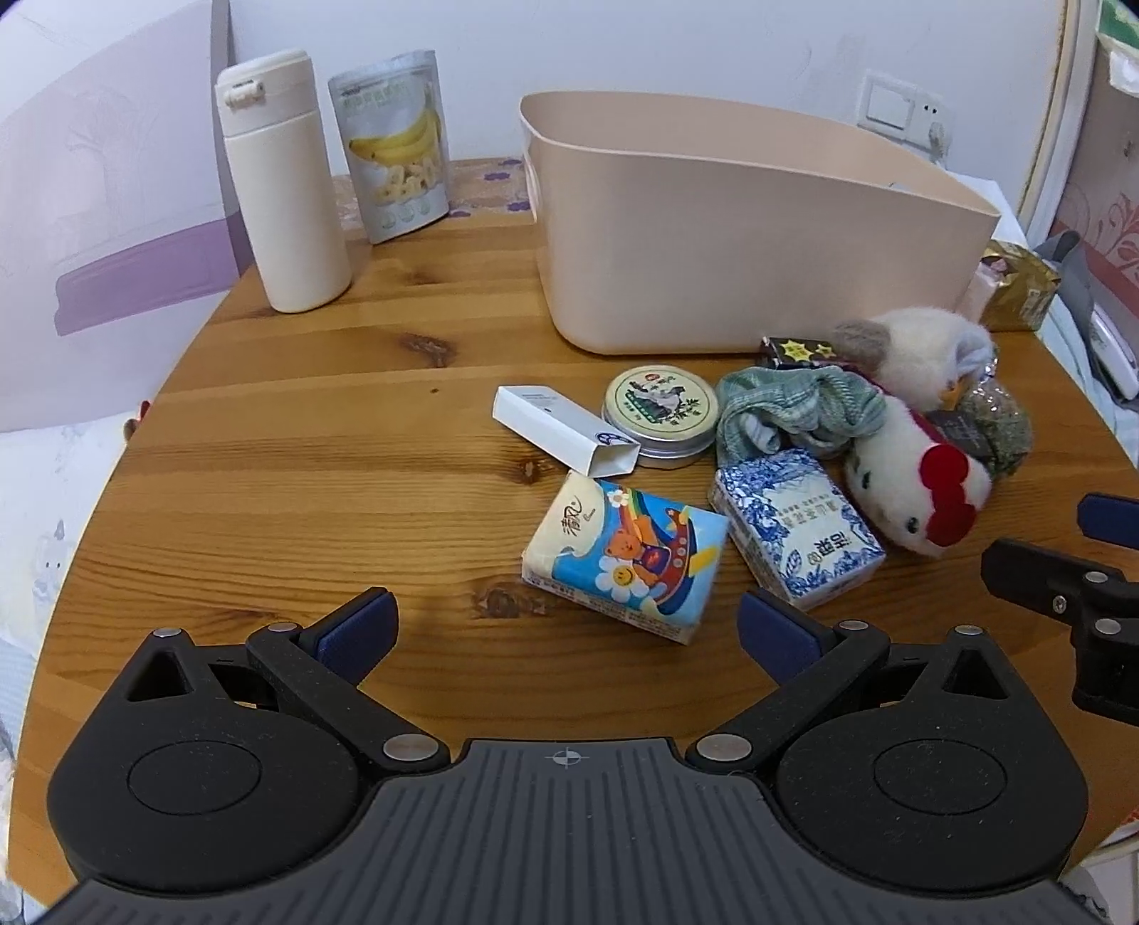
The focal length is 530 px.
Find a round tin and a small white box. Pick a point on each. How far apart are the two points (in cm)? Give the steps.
Round tin: at (662, 406), depth ≈ 23.0 cm
Small white box: at (535, 413), depth ≈ 21.7 cm
Gap in the image plane ≈ 5.5 cm
Depth gap = 23.0 − 21.7 = 1.3 cm
Total distance = √(gap in the image plane² + depth gap²) = √(5.5² + 1.3²) = 5.7 cm
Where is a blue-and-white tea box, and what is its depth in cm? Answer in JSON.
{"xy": [801, 538], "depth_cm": 18.1}
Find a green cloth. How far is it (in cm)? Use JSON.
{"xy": [828, 406], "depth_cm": 18.2}
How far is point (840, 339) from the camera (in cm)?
22.5
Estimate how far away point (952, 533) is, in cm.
16.5
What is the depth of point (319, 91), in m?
0.46
